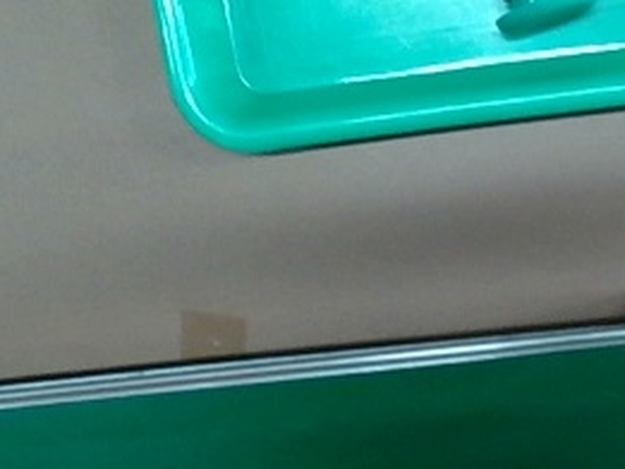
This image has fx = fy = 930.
> Estimate how far from the lens the surface at x=425, y=281 is.
39.9cm
> Given 54cm, is the surface at x=554, y=230 nearer the camera than that?
yes
> Is the surface at x=470, y=166 nearer the camera than the surface at x=3, y=290, or is it the reverse?
the surface at x=470, y=166
> Which is more close to camera, the surface at x=537, y=403 or the surface at x=504, y=204?
the surface at x=537, y=403
